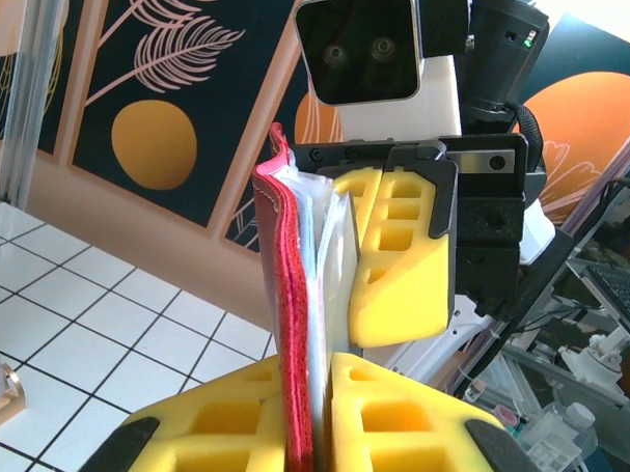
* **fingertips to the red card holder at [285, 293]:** 0.03 metres
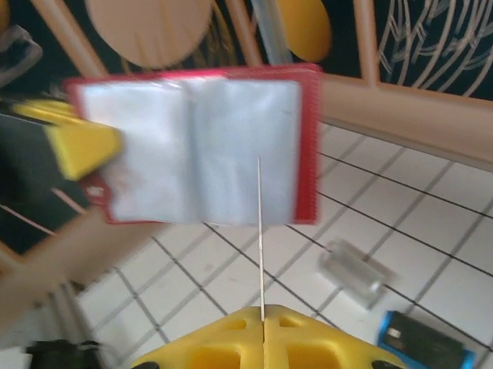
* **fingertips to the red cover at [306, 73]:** 0.15 metres
